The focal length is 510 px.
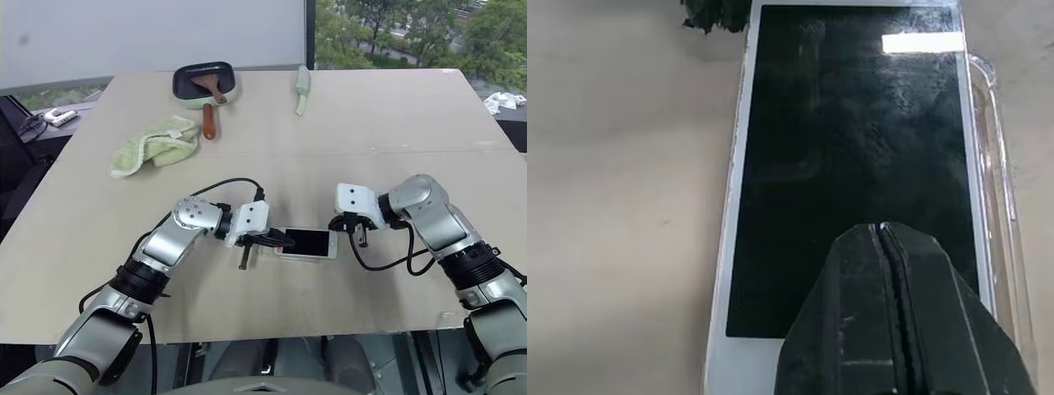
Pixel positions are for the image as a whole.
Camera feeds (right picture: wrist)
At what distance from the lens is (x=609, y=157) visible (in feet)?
0.415

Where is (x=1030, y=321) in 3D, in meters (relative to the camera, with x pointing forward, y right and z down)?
(0.096, 0.047, 0.024)

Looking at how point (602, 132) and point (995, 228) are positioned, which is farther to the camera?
point (602, 132)

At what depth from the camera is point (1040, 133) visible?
0.388ft

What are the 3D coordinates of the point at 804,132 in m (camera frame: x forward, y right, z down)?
(0.117, 0.003, -0.015)

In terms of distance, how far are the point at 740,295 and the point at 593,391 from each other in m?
0.034

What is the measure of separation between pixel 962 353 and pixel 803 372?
0.76 inches

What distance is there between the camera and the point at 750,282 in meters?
0.101

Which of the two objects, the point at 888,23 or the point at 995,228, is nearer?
the point at 995,228

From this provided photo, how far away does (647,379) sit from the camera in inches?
3.89

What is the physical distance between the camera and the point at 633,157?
12.6 cm

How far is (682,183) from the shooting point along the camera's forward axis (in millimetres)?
120

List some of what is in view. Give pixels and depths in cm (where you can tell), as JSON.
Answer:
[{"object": "slim white smartphone", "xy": [856, 154], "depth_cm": 11.2}, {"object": "clear plastic phone case", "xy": [1000, 187]}]

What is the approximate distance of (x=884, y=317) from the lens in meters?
0.064

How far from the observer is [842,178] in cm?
10.9

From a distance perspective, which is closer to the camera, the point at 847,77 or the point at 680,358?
the point at 680,358

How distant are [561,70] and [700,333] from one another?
8.6 cm

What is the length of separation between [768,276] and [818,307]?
3.4 centimetres
